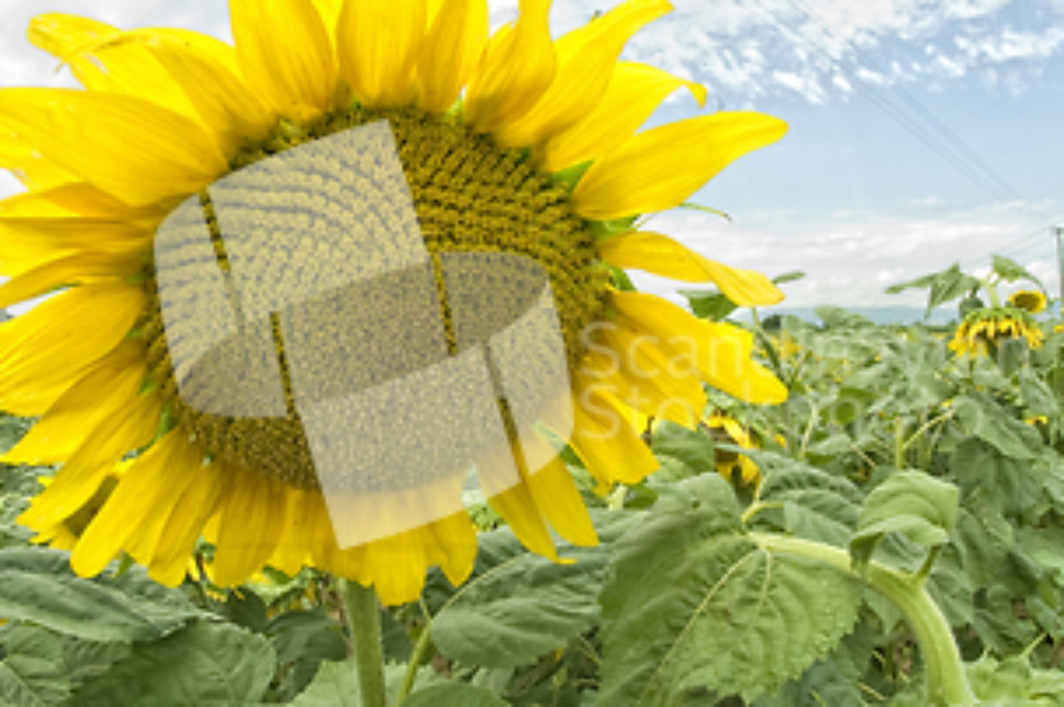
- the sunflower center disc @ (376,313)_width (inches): 5.5
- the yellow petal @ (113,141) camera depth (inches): 13.8
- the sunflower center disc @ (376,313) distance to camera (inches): 14.1
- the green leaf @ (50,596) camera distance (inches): 17.8
